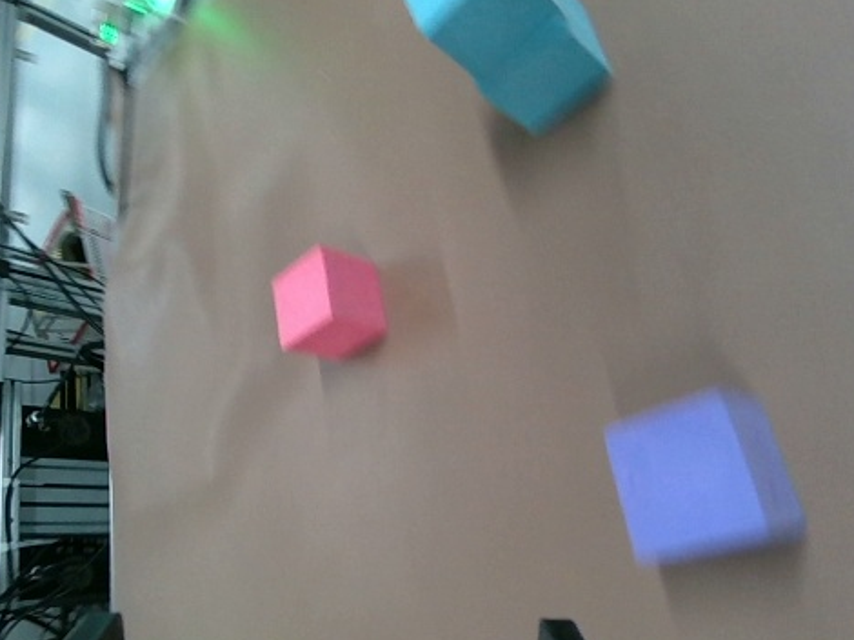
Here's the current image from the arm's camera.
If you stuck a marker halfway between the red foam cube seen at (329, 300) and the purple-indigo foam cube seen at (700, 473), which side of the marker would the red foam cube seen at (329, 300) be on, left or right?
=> Left.
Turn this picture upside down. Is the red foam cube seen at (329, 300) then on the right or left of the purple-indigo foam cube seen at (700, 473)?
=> Right.
